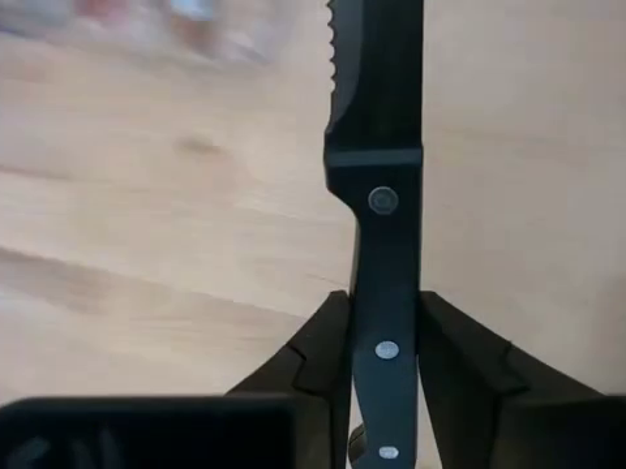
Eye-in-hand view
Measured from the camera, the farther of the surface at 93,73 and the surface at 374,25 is the surface at 93,73.
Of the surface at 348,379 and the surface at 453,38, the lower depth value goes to the surface at 348,379.
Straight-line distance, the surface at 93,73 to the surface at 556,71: 0.22 m.
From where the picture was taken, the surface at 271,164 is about 0.20 m away.
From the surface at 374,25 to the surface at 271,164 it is 0.13 m.
